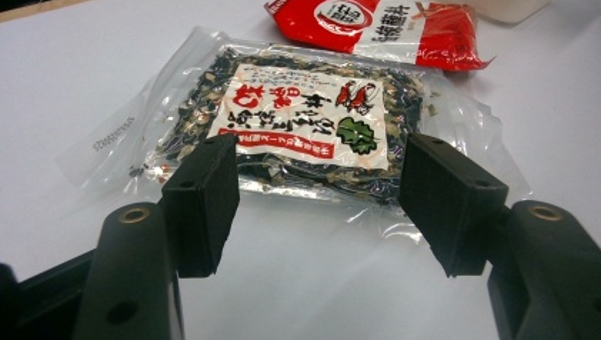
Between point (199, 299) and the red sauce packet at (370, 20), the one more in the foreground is point (199, 299).
